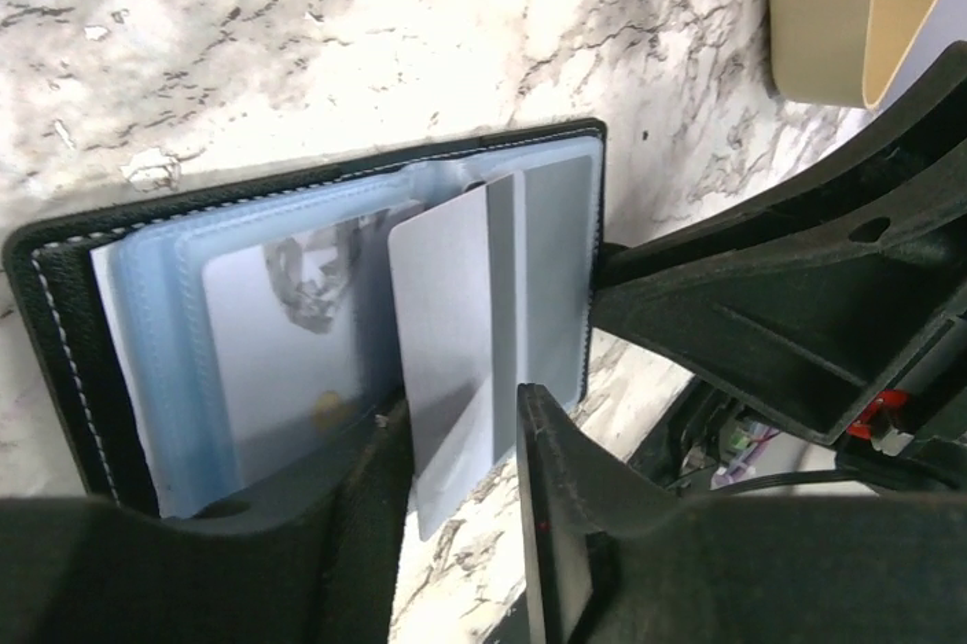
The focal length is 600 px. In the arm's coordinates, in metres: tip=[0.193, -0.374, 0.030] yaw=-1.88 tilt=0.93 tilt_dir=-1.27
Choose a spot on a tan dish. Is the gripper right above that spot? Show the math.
Tan dish: pixel (846, 26)
Going straight down, the gripper lands at: (458, 392)
Error right in the picture ≈ 0.206 m
Error up in the picture ≈ 0.093 m
Picture right, in the arm's axes = (cos(yaw), sin(yaw)) = (cos(-1.88), sin(-1.88)) = (-0.304, -0.953)
Picture up, in the arm's axes = (-sin(yaw), cos(yaw)) = (0.953, -0.304)
Move = error right * picture right + error up * picture up = 0.206 * (-0.304, -0.953) + 0.093 * (0.953, -0.304) = (0.026, -0.225) m
Goal = tip + move = (0.193, -0.374) + (0.026, -0.225) = (0.219, -0.599) m
Distance to move = sqrt(0.026^2 + (-0.225)^2) = 0.226 m
Lined up (within 0.02 m)? 0.226 >= 0.02, so no
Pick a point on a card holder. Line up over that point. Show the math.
Card holder: pixel (50, 249)
Going straight down, the gripper lands at: (458, 392)
Error right in the picture ≈ -0.074 m
Error up in the picture ≈ 0.051 m
Picture right, in the arm's axes = (cos(yaw), sin(yaw)) = (cos(-1.88), sin(-1.88)) = (-0.304, -0.953)
Picture up, in the arm's axes = (-sin(yaw), cos(yaw)) = (0.953, -0.304)
Move = error right * picture right + error up * picture up = -0.074 * (-0.304, -0.953) + 0.051 * (0.953, -0.304) = (0.071, 0.055) m
Goal = tip + move = (0.193, -0.374) + (0.071, 0.055) = (0.264, -0.319) m
Distance to move = sqrt(0.071^2 + 0.055^2) = 0.090 m
Lined up already (within 0.02 m)? 0.090 >= 0.02, so no
